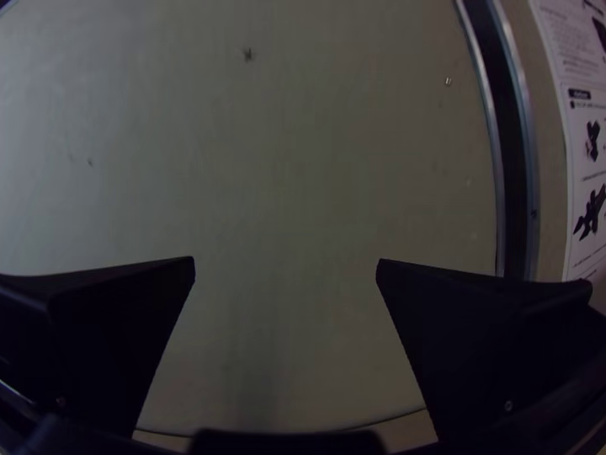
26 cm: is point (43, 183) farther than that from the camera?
yep
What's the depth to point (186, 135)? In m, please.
0.369 m
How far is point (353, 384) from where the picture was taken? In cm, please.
45.3 cm
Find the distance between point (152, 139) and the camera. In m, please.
0.367 m
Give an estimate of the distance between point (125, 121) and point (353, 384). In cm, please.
57.2 cm
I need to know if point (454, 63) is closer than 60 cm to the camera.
yep
